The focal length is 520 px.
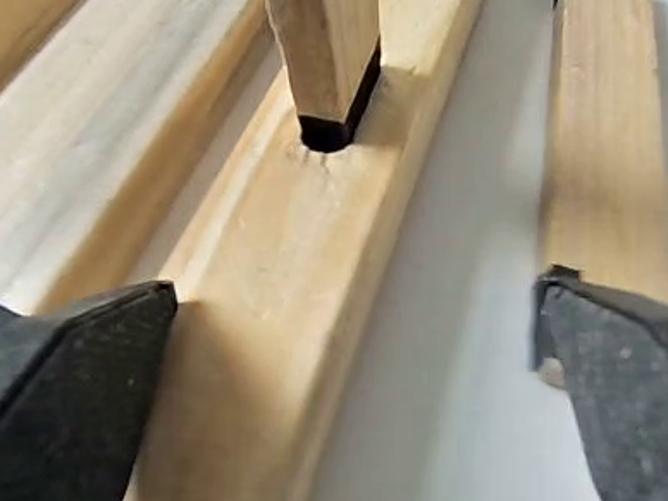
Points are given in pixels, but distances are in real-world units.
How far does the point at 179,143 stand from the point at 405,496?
90mm

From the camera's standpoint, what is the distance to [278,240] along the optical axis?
104mm

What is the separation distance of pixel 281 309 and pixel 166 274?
25 millimetres

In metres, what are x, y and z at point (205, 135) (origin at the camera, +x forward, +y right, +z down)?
(0.133, -0.031, -0.028)

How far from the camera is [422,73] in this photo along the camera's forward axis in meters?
0.124

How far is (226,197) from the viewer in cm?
11.1

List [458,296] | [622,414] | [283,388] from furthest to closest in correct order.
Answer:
1. [458,296]
2. [283,388]
3. [622,414]

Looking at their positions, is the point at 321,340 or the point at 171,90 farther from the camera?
the point at 171,90

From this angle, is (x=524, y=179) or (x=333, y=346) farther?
(x=524, y=179)

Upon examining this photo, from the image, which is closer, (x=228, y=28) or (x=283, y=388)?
(x=283, y=388)

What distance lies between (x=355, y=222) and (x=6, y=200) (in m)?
0.069

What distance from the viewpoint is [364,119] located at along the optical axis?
0.117 m

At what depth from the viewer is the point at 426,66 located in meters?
0.125

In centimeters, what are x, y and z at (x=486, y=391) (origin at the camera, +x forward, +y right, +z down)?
(10.8, 3.2, 3.0)

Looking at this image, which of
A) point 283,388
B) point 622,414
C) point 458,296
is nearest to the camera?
point 622,414

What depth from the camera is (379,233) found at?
0.360 feet

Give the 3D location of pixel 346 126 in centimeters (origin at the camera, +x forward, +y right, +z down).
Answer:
(11.0, 0.3, -2.6)

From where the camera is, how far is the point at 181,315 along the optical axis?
99 mm

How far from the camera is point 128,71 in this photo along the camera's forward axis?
0.417 feet

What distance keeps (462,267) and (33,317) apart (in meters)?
0.087

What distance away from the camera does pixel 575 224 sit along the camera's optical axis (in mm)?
114

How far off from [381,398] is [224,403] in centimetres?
3.4

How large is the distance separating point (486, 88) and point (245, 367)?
0.110m
